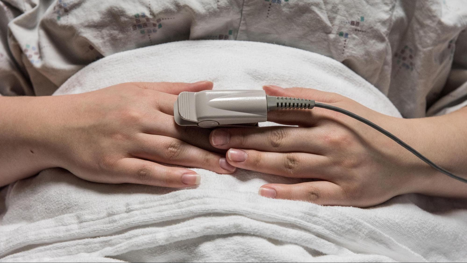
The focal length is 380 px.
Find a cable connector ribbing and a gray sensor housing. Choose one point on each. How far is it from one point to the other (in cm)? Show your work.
Cable connector ribbing: pixel (288, 103), depth ~ 27.1 cm
Gray sensor housing: pixel (221, 108), depth ~ 26.1 cm
Difference in the image plane ~ 4.8 cm
Depth difference = 27.1 - 26.1 = 1.0 cm
Distance = sqrt(difference in the image plane**2 + depth difference**2) = sqrt(4.8**2 + 1.0**2) = 4.9 cm
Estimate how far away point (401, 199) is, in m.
0.310
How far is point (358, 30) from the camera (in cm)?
33.8
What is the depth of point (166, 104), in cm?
29.8
